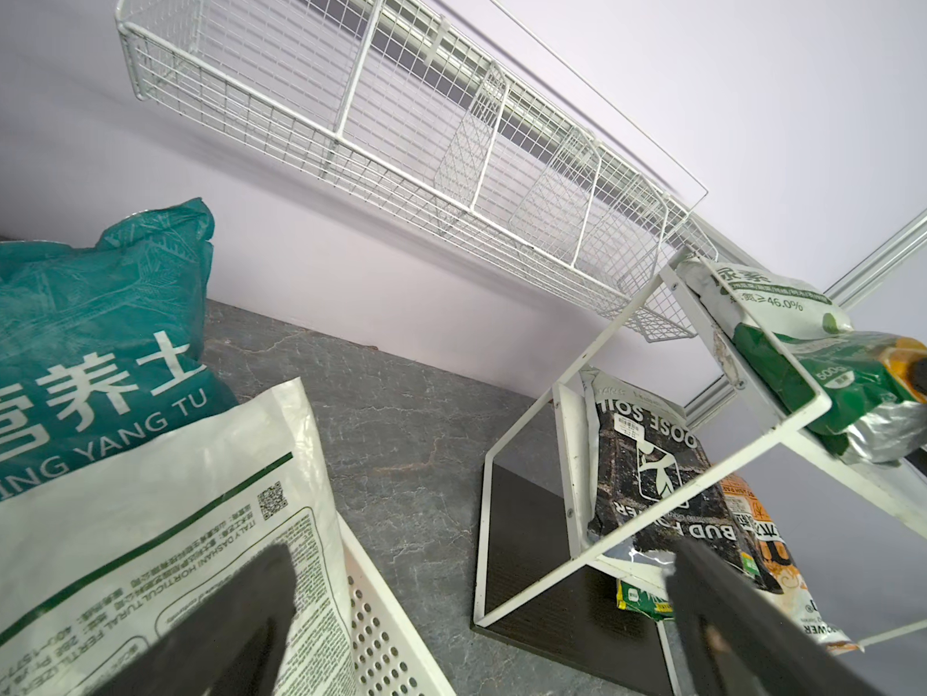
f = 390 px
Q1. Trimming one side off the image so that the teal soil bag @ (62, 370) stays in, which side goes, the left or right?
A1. right

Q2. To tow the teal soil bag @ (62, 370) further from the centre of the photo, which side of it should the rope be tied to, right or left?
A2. left

